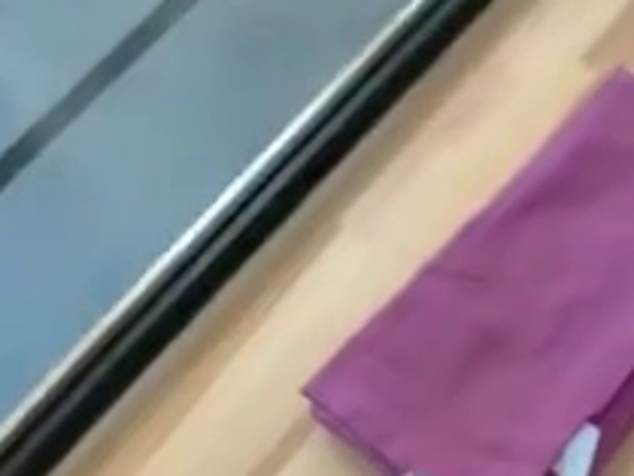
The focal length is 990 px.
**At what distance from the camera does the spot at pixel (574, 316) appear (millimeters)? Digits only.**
423

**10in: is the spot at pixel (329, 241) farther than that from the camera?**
yes

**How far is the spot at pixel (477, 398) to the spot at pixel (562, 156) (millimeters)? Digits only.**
133

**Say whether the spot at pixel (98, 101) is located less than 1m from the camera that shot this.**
no

